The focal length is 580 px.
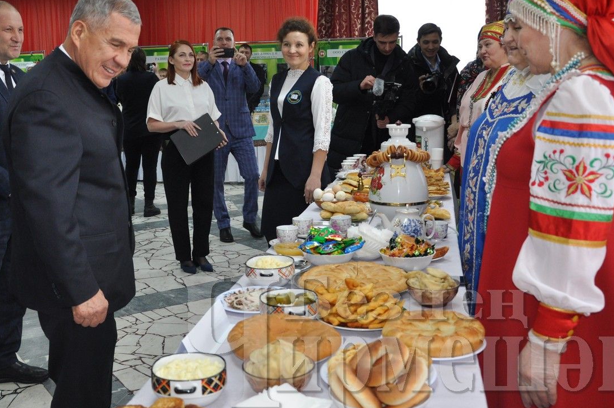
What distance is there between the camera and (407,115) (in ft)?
14.4

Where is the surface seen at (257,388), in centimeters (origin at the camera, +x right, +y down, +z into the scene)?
(-8, 31, 100)

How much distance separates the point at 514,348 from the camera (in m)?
1.45

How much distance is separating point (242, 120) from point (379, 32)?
1.77m

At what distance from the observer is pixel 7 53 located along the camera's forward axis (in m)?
2.23

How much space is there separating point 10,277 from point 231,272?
102 inches

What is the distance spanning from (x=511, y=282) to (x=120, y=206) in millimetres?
1042

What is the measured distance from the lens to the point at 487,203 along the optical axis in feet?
5.54

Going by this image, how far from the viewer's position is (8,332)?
2527 millimetres

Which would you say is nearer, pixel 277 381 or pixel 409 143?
pixel 277 381

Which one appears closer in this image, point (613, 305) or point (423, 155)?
point (613, 305)

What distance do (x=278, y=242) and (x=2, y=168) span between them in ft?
3.71

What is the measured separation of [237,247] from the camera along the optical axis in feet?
15.9

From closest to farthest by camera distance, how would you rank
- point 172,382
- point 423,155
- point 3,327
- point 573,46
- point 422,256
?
point 172,382
point 573,46
point 422,256
point 423,155
point 3,327

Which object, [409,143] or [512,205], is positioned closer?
[512,205]

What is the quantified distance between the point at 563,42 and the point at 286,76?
1.83 metres

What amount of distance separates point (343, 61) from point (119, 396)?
9.25 ft

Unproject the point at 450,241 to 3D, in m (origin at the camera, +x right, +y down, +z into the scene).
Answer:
(0.50, 0.13, 2.06)

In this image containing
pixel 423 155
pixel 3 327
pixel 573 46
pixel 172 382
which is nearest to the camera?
pixel 172 382

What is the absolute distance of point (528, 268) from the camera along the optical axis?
1.25 meters

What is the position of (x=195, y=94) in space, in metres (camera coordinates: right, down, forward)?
(-0.77, -0.76, 4.01)

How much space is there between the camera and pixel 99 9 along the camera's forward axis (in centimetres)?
139

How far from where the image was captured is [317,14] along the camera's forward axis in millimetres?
9808
